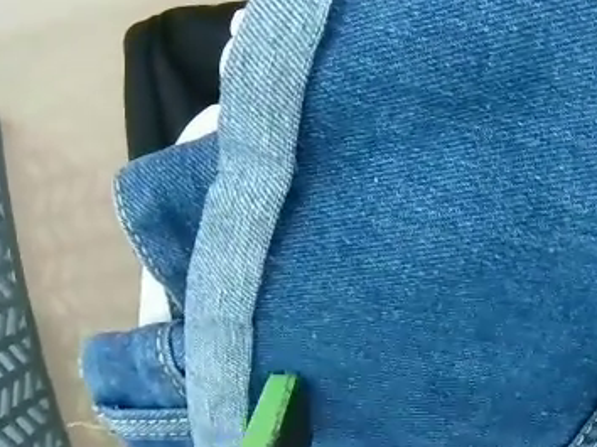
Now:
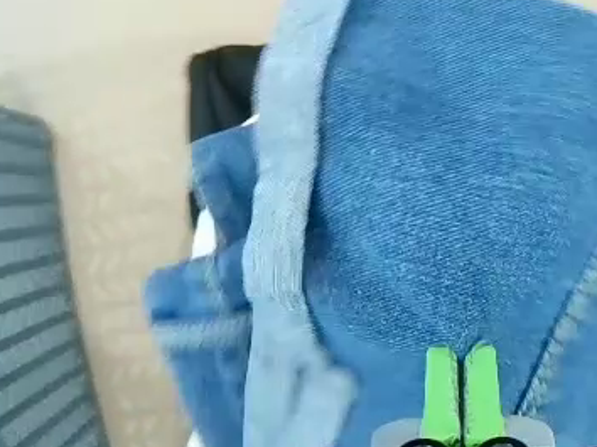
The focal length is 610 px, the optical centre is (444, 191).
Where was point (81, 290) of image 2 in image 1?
[37, 303]
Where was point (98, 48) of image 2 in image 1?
[47, 18]
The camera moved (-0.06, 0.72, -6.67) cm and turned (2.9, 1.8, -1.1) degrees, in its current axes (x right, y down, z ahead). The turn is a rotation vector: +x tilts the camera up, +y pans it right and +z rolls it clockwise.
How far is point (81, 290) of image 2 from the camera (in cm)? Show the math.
Match in image 1: (37, 303)
Lens distortion: too large to triangulate
Estimated depth: about 32.5 cm
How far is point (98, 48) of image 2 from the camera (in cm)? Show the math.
Match in image 1: (47, 18)
Lens distortion: too large to triangulate
Estimated depth: about 32.4 cm
